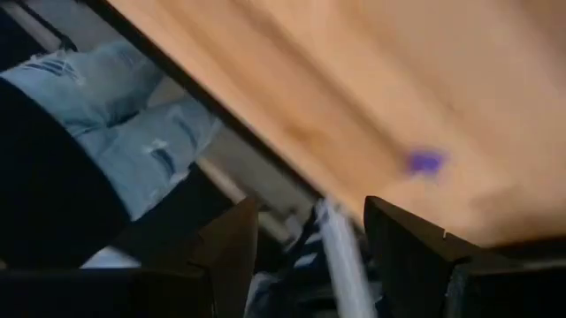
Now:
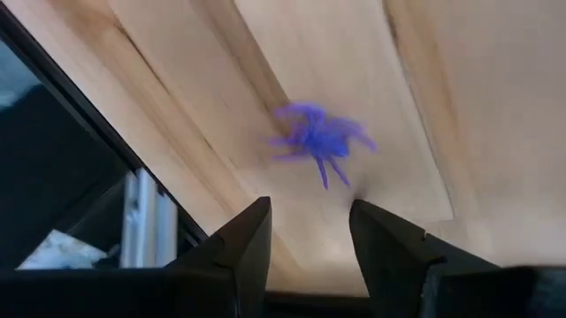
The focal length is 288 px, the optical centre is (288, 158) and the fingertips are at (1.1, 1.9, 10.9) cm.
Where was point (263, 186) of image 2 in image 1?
[400, 193]
